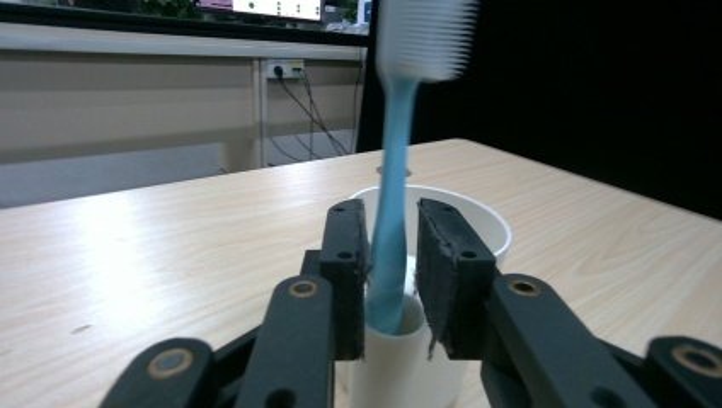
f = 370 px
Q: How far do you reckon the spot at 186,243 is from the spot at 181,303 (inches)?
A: 3.0in
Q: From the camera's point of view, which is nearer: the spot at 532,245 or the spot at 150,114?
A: the spot at 532,245
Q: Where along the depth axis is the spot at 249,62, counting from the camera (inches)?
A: 54.8in
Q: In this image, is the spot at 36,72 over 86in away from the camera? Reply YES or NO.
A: NO
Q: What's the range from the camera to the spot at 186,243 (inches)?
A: 11.9in
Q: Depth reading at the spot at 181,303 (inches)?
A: 9.4in
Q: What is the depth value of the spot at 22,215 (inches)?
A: 12.5in
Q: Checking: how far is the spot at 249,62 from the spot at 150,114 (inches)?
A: 15.8in
